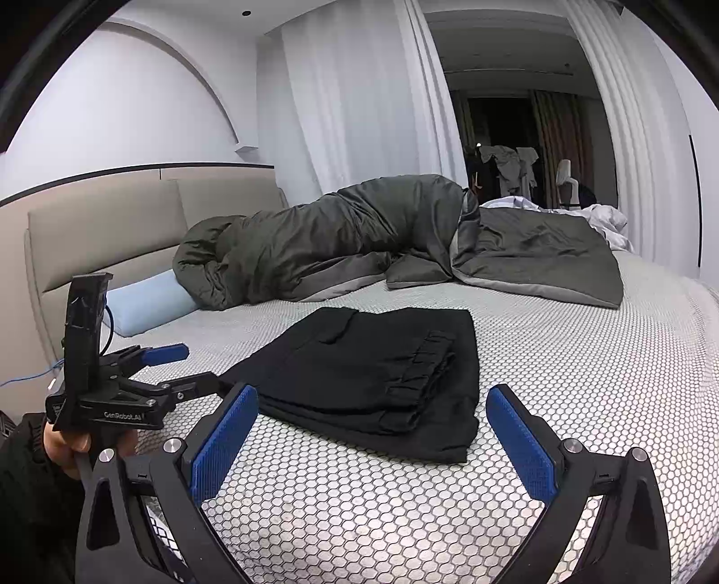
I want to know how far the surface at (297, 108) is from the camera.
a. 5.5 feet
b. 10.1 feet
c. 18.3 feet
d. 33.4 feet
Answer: a
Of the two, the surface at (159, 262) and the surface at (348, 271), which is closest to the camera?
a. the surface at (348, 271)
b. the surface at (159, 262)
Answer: a
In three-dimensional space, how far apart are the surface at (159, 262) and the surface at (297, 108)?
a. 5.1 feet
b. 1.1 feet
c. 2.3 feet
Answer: a
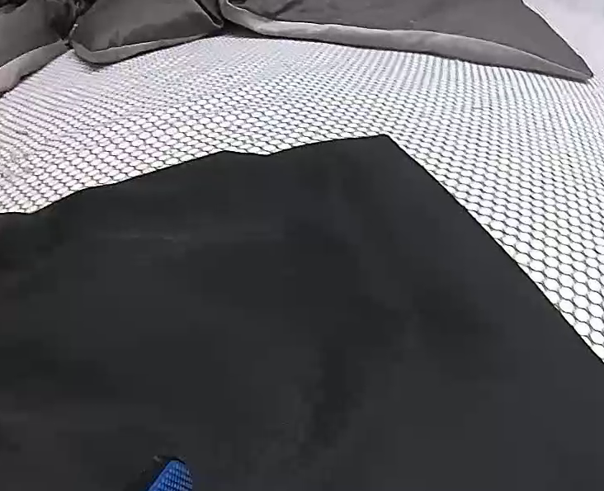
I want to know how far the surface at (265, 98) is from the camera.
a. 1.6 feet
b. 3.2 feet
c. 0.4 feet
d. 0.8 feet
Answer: a
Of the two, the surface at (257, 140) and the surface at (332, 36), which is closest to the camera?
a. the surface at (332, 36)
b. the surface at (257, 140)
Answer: b
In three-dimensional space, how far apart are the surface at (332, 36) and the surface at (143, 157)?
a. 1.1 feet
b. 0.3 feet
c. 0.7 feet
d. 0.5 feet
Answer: a
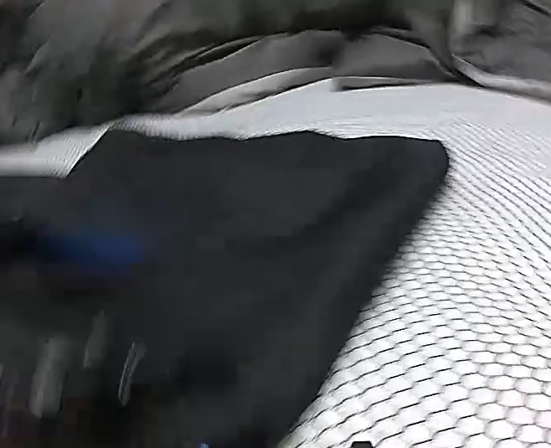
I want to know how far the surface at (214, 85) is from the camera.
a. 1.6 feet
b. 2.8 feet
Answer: b
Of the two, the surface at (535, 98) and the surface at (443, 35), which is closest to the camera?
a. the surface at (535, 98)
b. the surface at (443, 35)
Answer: a
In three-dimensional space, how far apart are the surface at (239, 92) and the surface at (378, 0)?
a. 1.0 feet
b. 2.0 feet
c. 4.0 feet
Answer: a
